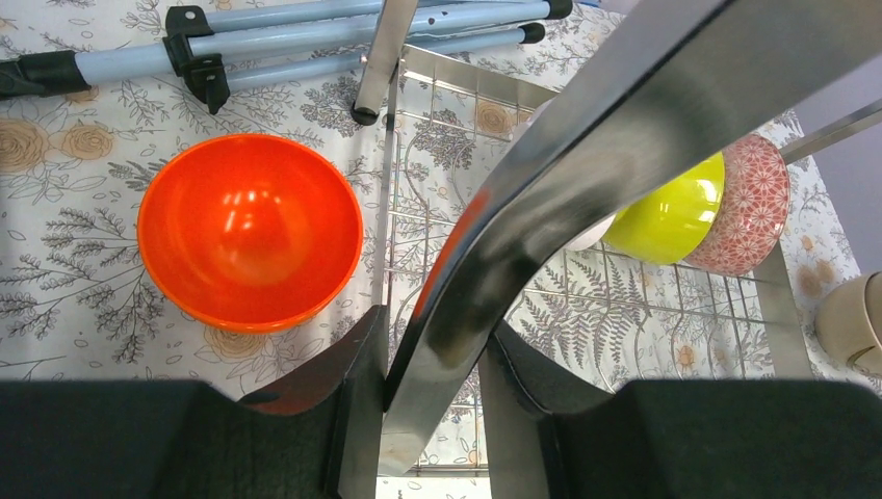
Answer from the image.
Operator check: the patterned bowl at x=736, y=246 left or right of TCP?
right
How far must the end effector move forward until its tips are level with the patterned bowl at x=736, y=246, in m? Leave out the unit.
0.128
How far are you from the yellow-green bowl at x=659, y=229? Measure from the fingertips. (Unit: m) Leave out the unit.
0.225
